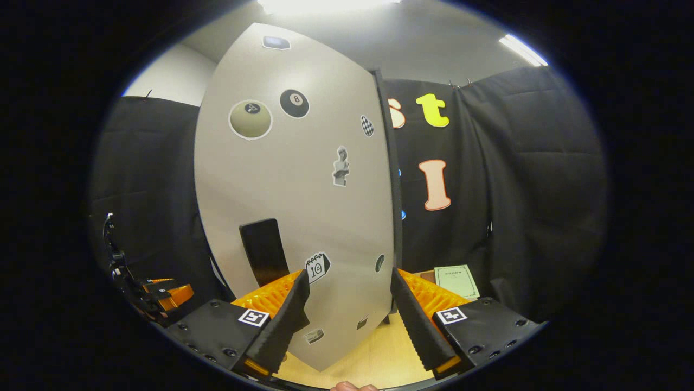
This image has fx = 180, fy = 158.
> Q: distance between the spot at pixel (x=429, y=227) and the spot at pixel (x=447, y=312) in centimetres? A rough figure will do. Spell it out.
ninety-four centimetres
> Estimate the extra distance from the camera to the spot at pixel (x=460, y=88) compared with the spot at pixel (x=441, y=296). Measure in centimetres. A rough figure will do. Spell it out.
seventy-three centimetres
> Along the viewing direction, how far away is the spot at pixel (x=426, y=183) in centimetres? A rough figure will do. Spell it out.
eighty-nine centimetres
